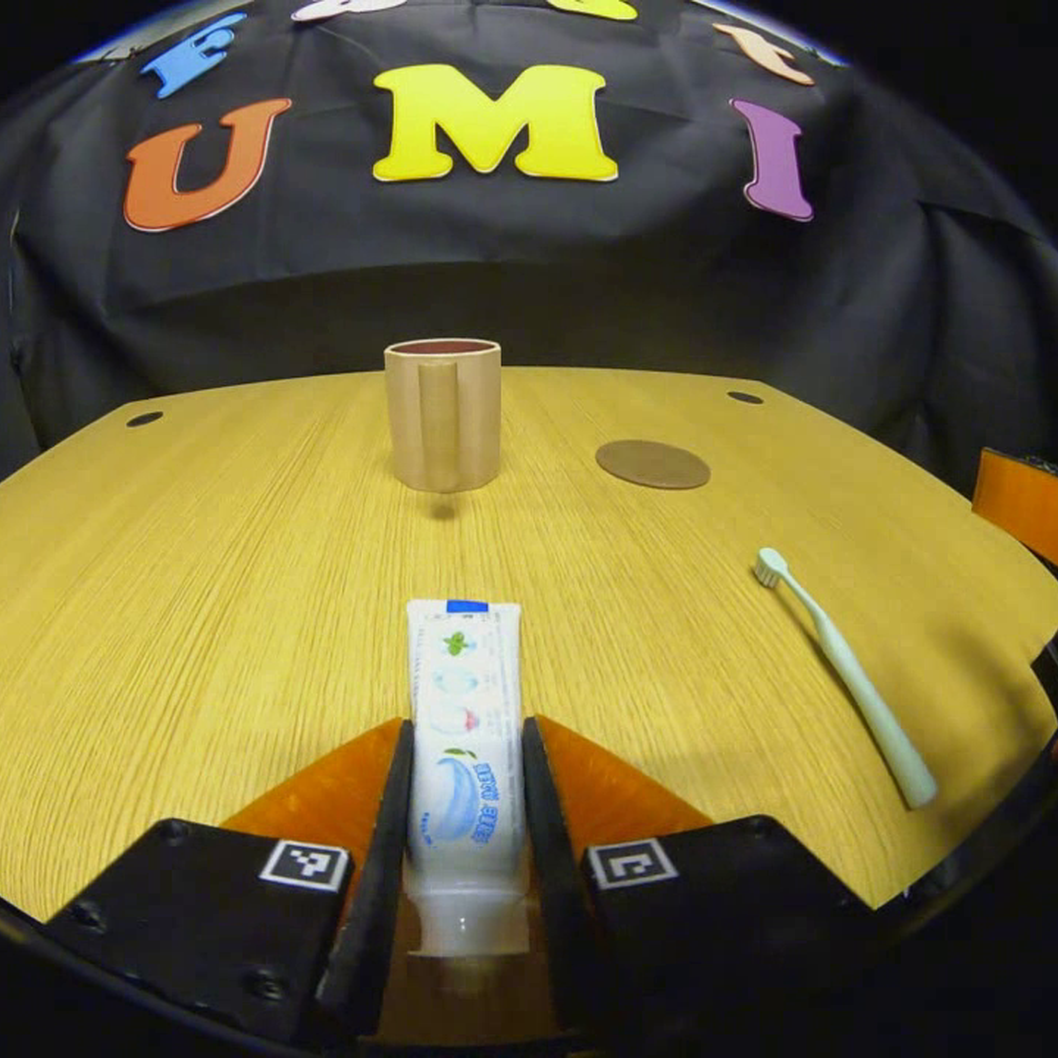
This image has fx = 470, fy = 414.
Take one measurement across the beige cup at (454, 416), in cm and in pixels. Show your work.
True size ≈ 7.0 cm
Edges: (388, 416), (501, 416)
Apparent size = 501 - 388 = 113 px
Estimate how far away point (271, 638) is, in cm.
18.7
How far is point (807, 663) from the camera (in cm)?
16.6
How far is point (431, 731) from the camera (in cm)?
12.7
